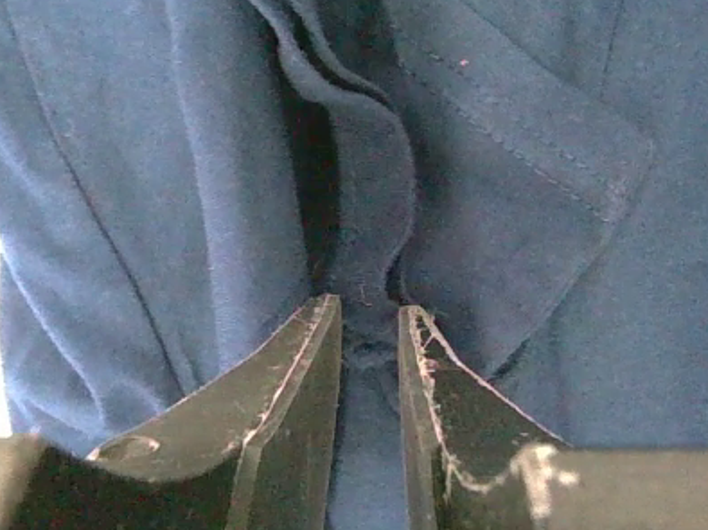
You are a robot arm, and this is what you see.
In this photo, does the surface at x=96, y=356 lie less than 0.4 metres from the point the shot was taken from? Yes.
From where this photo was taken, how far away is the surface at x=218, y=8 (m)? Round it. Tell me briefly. 0.15 metres, roughly.
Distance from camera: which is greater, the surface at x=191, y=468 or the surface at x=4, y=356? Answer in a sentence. The more distant is the surface at x=4, y=356.
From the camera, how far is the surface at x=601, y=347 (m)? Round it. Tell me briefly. Roughly 0.16 metres from the viewpoint.
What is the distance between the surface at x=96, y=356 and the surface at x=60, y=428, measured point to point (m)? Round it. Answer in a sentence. The distance is about 0.03 metres.
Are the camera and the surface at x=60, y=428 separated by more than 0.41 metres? No.
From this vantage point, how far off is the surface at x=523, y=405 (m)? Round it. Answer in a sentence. I'd estimate 0.17 metres.
